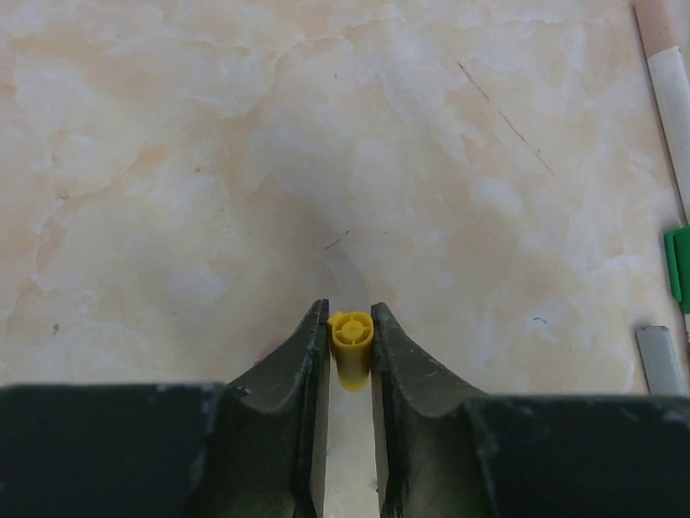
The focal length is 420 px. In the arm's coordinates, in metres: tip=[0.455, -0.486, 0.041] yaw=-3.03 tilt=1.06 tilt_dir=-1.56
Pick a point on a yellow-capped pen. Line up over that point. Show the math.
Yellow-capped pen: pixel (350, 328)
Going straight down, the gripper lands at: (346, 315)
Error right in the picture ≈ -0.006 m
Error up in the picture ≈ -0.005 m
Picture right, in the arm's axes = (cos(yaw), sin(yaw)) = (cos(-3.03), sin(-3.03)) = (-0.994, -0.111)
Picture up, in the arm's axes = (-sin(yaw), cos(yaw)) = (0.111, -0.994)
Move = error right × picture right + error up × picture up = -0.006 × (-0.994, -0.111) + (-0.005) × (0.111, -0.994) = (0.005, 0.006) m
Goal = tip + move = (0.455, -0.486) + (0.005, 0.006) = (0.460, -0.480) m
Length of the move = √(0.005² + 0.006²) = 0.008 m
Lined up before moving (within 0.02 m)? 0.008 < 0.02, so yes
